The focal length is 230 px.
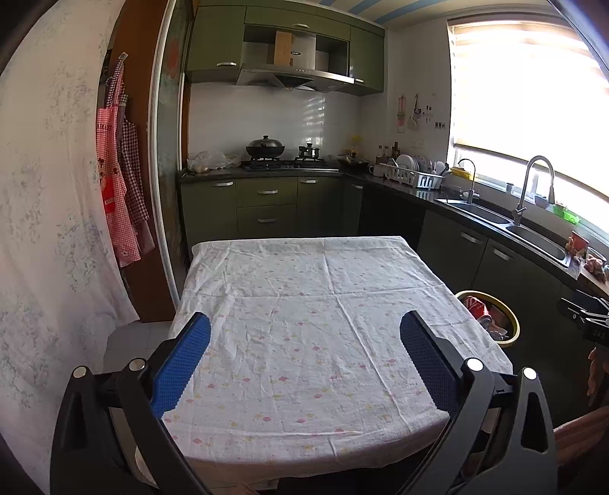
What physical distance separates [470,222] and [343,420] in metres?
0.981

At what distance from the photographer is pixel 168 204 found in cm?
119.7

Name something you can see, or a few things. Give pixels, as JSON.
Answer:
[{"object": "bin", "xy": [514, 323]}, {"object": "white curtain", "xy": [50, 213]}]

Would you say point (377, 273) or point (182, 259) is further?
point (182, 259)

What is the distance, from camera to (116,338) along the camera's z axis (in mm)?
1000

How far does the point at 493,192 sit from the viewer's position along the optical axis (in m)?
1.099

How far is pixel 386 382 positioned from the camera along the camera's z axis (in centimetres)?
27.9

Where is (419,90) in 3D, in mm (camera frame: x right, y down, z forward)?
(986, -1352, 1433)

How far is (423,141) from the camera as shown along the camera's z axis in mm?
1564

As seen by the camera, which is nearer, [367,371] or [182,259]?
[367,371]

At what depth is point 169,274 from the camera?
108.5cm

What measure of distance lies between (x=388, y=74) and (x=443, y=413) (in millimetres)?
2424

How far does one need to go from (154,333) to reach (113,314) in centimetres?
35.0

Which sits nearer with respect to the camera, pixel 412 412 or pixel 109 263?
pixel 412 412

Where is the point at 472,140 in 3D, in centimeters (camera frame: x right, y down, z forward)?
(122.3, -79.8, 121.0)

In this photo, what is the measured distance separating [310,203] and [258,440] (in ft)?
5.677

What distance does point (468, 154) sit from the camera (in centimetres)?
127.0

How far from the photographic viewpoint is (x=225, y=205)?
160.7 cm
